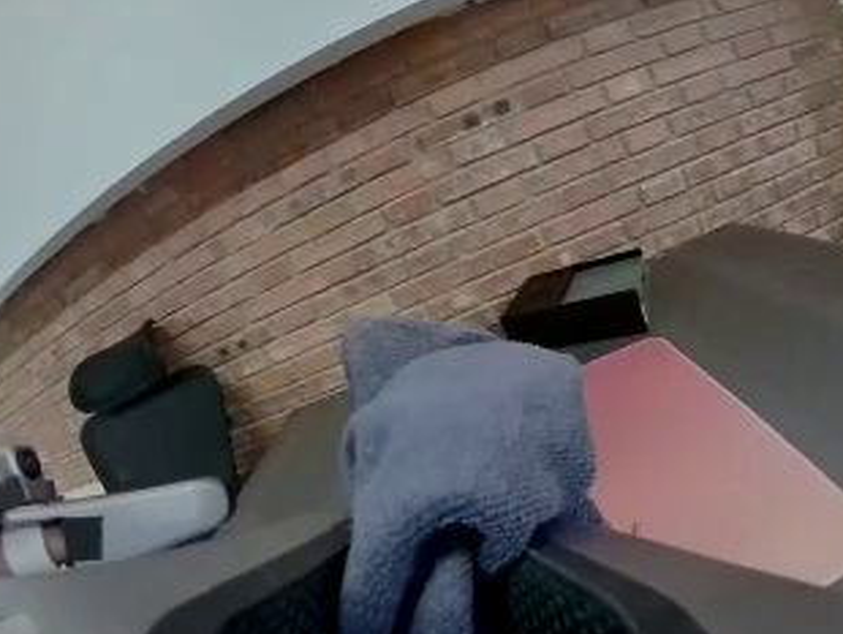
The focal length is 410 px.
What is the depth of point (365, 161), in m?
0.860
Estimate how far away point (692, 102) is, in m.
0.791
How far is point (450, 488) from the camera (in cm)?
7.7
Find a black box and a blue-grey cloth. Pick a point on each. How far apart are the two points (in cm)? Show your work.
Black box: at (594, 300), depth ~ 65.1 cm
Blue-grey cloth: at (469, 439), depth ~ 8.5 cm
Difference across the image ~ 26.2 cm
Depth difference = 65.1 - 8.5 = 56.6 cm
Distance = sqrt(difference across the image**2 + depth difference**2) = sqrt(26.2**2 + 56.6**2) = 62.4 cm
